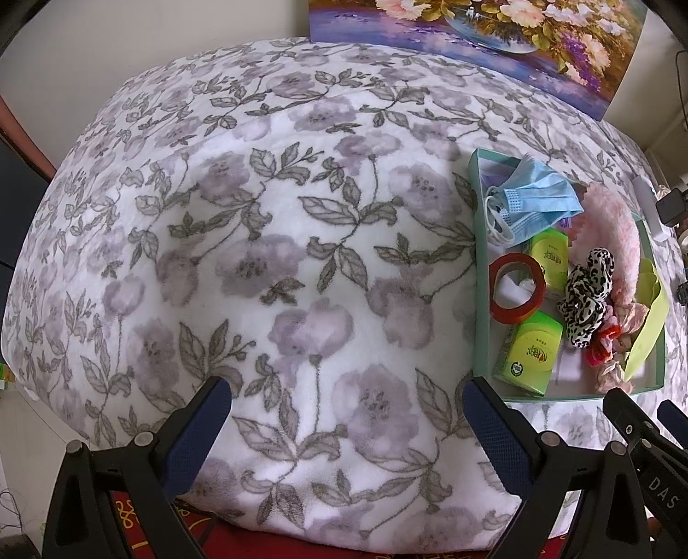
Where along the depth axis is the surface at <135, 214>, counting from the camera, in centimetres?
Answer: 26.3 cm
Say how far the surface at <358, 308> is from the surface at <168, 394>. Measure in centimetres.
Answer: 18.5 cm
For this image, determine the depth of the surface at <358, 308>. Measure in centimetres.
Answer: 22.2 cm
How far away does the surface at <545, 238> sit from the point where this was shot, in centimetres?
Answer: 21.1 cm
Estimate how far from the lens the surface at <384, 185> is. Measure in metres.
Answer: 0.261 m
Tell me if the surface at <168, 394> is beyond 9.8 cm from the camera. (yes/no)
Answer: yes
